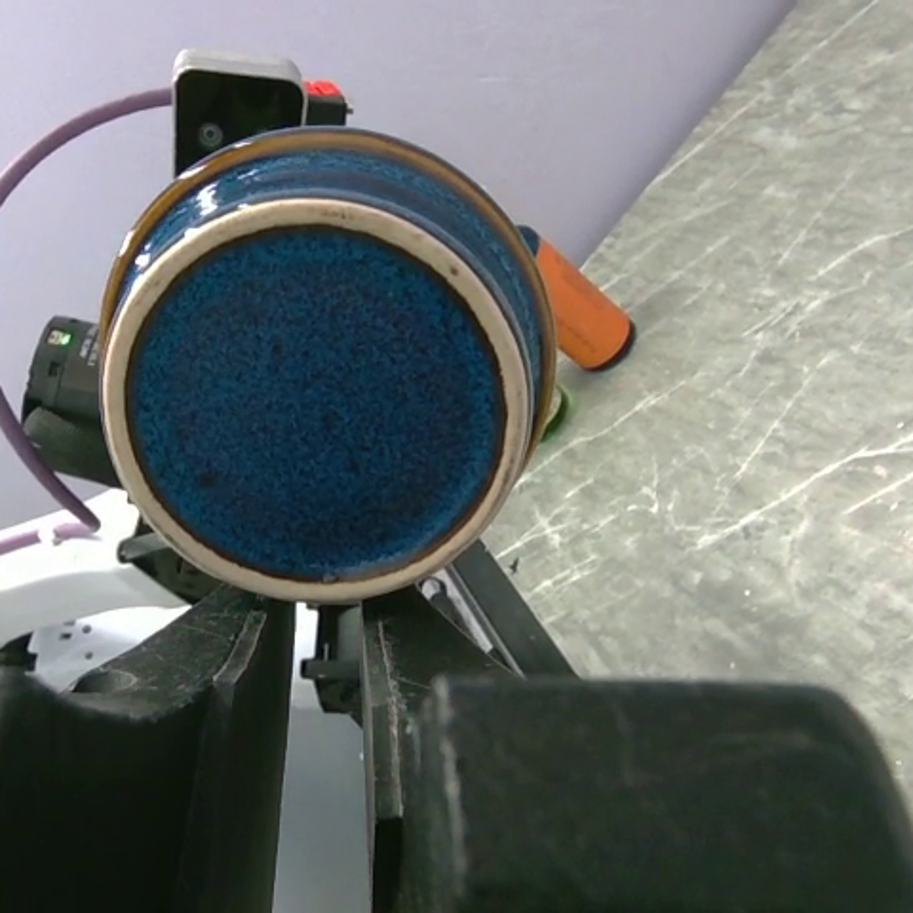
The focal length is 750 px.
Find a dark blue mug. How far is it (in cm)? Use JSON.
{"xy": [330, 350], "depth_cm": 8.6}
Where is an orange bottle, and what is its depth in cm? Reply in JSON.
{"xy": [596, 333], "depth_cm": 59.3}
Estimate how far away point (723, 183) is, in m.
0.61
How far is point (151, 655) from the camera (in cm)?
8.3
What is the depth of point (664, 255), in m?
0.63
